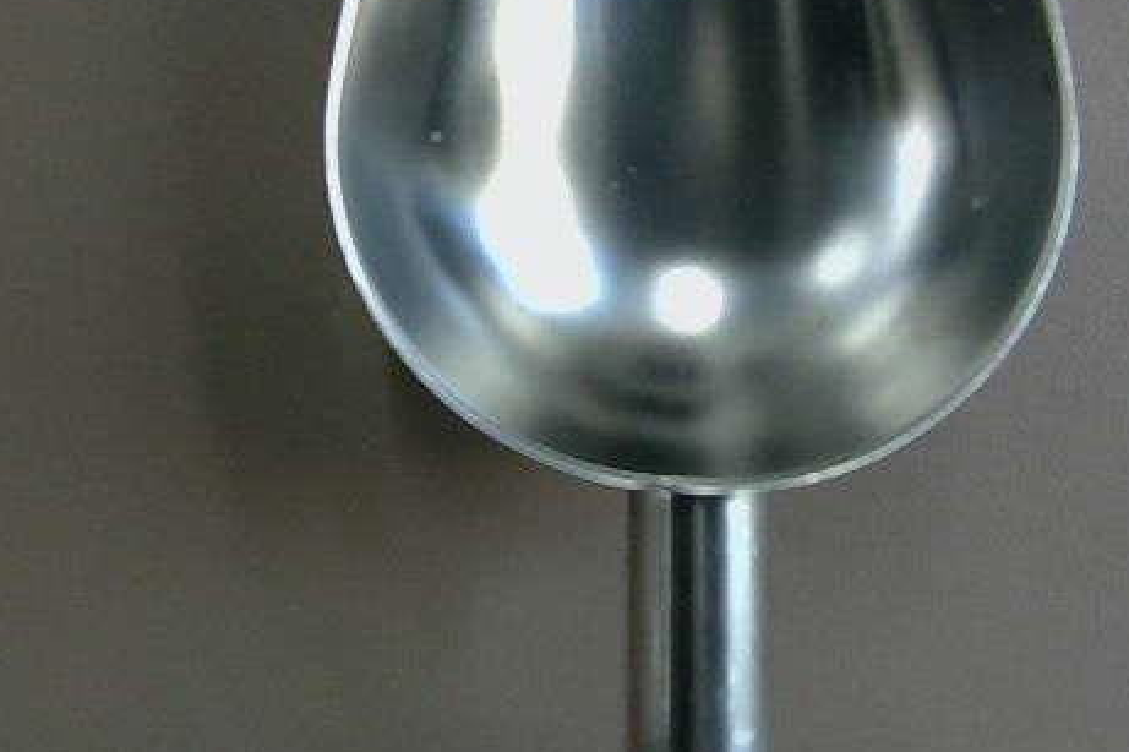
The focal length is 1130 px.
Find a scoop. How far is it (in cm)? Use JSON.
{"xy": [701, 91], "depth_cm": 18.3}
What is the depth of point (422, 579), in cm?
19.3
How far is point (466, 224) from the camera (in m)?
0.163
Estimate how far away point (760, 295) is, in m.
0.168
